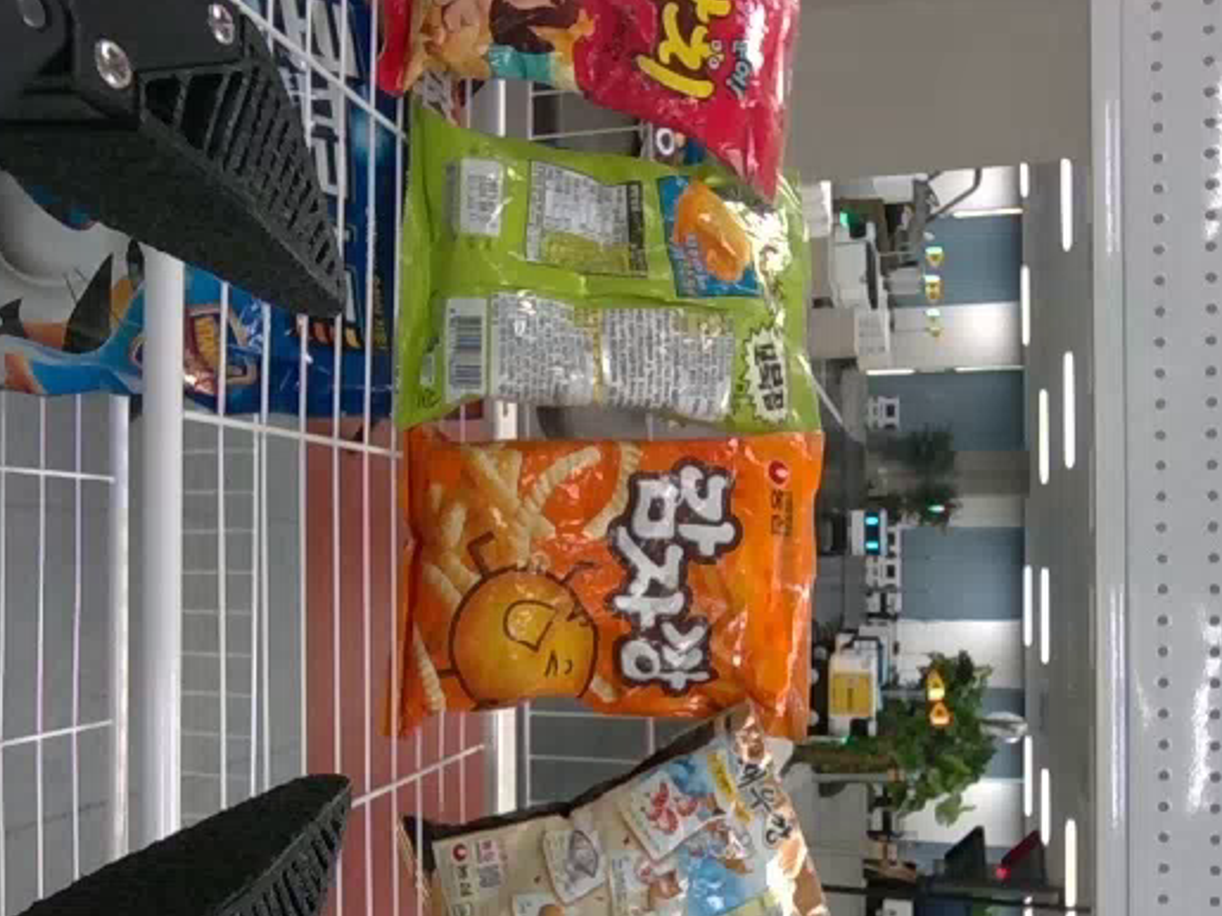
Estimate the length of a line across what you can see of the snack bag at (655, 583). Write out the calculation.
Real size ≈ 21.1 cm
Endpoints: (404, 579), (810, 587)
Apparent size = sqrt((810 - 404)^2 + (587 - 579)^2) = 406 px
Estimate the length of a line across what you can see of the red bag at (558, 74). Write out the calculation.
Real size ≈ 21.4 cm
Endpoints: (380, 65), (788, 86)
Apparent size = sqrt((788 - 380)^2 + (86 - 65)^2) = 409 px
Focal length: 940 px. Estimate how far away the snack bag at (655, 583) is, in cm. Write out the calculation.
Distance = focal length * real size / apparent size = 940 * 21.1 / 406 = 48.9 cm
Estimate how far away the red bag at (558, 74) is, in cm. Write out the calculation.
Distance = focal length * real size / apparent size = 940 * 21.4 / 409 = 49.2 cm
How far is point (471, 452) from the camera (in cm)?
46.1
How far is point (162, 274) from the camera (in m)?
0.329
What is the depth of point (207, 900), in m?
0.119
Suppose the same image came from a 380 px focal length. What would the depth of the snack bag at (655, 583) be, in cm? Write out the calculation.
Distance = focal length * real size / apparent size = 380 * 21.1 / 406 = 19.7 cm
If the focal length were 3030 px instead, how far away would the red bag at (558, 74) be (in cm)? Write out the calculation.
Distance = focal length * real size / apparent size = 3030 * 21.4 / 409 = 158.5 cm
